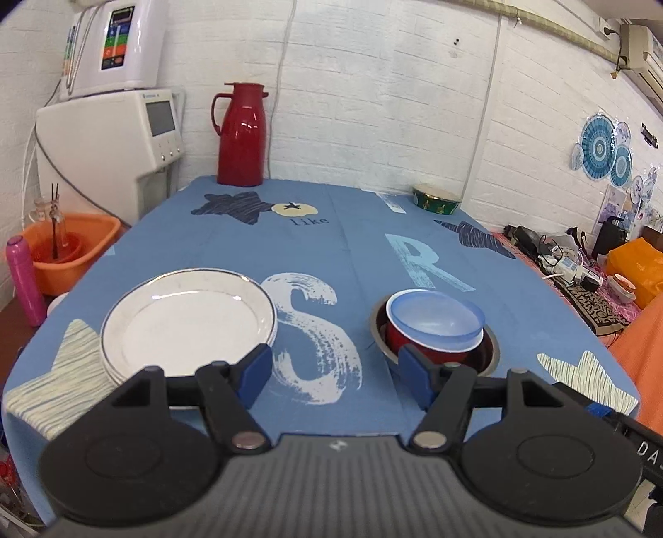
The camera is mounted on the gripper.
Taking depth into account, the surface at (144,325) and the surface at (305,234) are 35.8 centimeters apart.
In the depth comparison of the surface at (305,234) and the surface at (181,273), the closer one is the surface at (181,273).
The depth of the surface at (385,108) is 84.5 centimeters.
The surface at (453,146) is at a depth of 92.5 centimeters.
Measured from the camera, the surface at (335,366) is 30.7 centimeters away.
Looking through the camera, the surface at (563,190) is about 104.0 centimeters away.
The straight-line distance between the surface at (335,366) and the surface at (563,190) is 128.5 centimeters.
